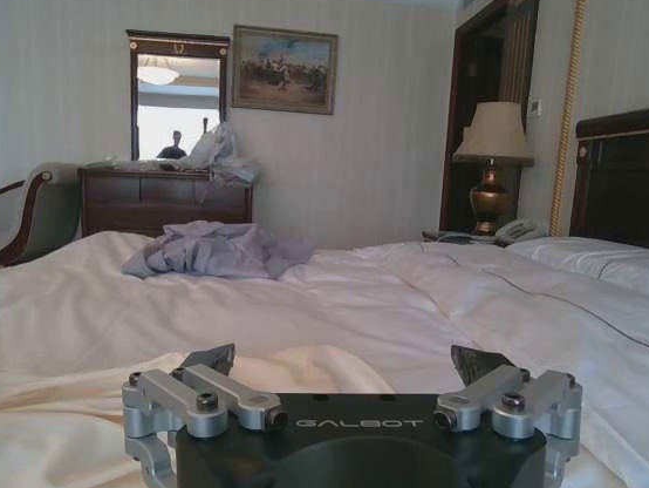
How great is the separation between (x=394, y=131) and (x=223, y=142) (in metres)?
1.405

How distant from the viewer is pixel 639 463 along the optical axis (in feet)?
1.381

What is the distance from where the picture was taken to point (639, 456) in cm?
42.9

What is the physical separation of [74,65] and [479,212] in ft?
10.014

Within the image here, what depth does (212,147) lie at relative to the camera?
313.7 centimetres

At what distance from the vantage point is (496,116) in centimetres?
240.9

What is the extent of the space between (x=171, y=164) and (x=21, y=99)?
1.284m

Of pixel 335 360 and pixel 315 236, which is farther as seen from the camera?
pixel 315 236

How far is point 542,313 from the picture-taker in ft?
2.521

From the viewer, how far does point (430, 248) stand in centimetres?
161.8

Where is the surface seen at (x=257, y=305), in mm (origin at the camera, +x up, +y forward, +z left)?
(-124, 928, 136)

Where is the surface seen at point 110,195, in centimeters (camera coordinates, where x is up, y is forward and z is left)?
(32.7, 307.3, 143.7)

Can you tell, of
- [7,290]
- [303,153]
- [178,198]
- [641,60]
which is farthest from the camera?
[303,153]

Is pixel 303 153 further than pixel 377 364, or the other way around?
pixel 303 153

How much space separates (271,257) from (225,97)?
2525 mm

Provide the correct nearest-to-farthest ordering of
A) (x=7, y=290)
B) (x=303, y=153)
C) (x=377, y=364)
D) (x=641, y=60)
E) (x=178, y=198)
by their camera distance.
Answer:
(x=377, y=364)
(x=7, y=290)
(x=641, y=60)
(x=178, y=198)
(x=303, y=153)

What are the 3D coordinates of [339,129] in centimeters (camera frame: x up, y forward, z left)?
(91.3, 368.4, -11.7)

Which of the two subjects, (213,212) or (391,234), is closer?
(213,212)

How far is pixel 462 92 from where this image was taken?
3628 millimetres

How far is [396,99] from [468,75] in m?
0.575

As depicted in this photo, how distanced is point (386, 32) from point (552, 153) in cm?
186.0

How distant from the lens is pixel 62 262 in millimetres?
1277

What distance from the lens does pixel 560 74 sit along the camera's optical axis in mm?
2344
